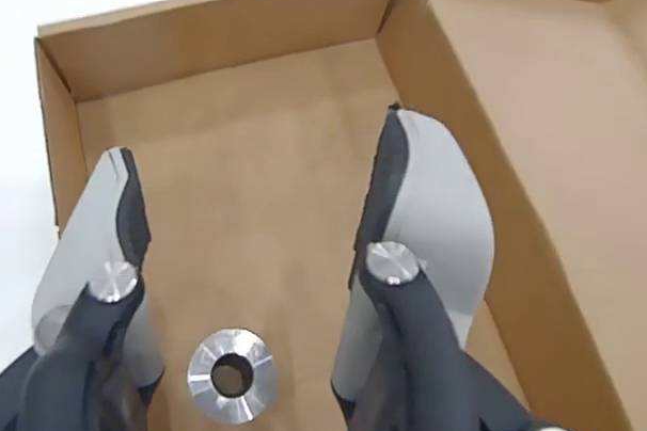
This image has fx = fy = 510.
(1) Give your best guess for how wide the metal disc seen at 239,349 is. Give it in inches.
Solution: 1.7
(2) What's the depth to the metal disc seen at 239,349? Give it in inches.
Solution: 10.3
